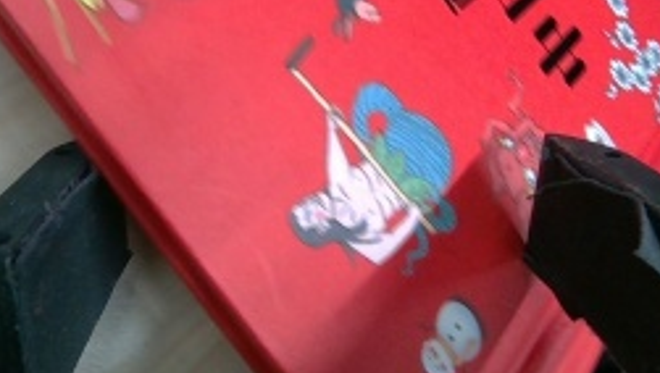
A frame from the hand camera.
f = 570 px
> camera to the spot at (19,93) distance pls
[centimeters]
10.4 cm
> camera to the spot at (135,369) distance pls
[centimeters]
10.5 cm
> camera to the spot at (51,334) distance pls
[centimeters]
6.7 cm
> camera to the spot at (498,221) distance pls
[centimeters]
10.9 cm
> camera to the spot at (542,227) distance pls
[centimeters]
10.0 cm
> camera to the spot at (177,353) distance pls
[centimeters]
10.9 cm
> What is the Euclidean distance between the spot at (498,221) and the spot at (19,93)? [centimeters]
9.4 cm
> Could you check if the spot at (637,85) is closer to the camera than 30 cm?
yes
